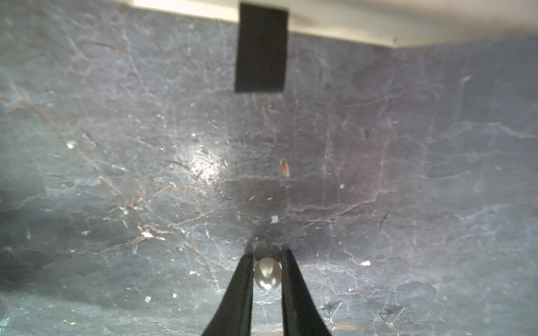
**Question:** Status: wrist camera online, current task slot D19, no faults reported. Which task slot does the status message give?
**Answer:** Task slot D19

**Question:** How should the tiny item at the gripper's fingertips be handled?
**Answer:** Pinch it gently and steadily so that it doesn't slip away or get damaged.

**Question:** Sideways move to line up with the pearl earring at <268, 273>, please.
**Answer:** 0.001 metres right

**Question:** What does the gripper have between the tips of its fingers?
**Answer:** A small, shiny, round bead-like object

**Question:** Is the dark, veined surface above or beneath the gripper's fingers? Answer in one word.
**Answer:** Beneath

